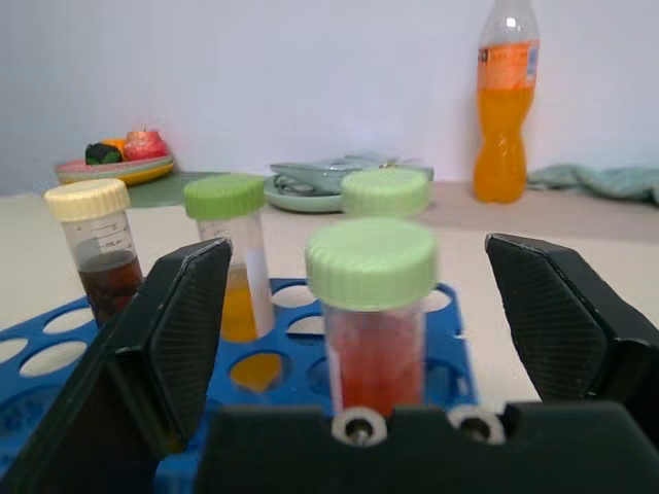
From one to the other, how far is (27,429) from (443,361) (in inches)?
6.57

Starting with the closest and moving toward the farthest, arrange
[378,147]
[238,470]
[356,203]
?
[238,470] → [356,203] → [378,147]

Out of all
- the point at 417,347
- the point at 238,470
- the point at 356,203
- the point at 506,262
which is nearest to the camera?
the point at 238,470

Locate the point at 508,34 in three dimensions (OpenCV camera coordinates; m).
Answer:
(0.211, -0.247, 0.471)

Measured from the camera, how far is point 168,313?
66 millimetres

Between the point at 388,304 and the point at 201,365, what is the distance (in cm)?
5.0

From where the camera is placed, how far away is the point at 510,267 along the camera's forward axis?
0.302 ft

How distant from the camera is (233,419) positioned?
0.050 m

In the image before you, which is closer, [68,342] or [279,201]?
[68,342]

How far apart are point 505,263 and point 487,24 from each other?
49.7cm

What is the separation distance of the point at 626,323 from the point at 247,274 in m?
0.149

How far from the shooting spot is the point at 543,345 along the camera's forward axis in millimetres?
78

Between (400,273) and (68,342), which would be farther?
(68,342)

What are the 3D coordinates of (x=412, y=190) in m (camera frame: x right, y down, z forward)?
(0.036, -0.024, 0.171)

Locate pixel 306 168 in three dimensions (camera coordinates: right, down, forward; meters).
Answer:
(-0.025, -0.108, 0.556)

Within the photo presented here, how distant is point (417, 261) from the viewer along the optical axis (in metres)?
0.108

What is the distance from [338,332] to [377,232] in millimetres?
31

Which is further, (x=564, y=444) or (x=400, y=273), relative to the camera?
(x=400, y=273)

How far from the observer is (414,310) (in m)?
0.116

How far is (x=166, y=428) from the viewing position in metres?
0.067

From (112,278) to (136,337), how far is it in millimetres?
156

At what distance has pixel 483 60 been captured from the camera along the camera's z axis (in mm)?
466

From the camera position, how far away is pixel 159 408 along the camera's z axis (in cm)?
6.5
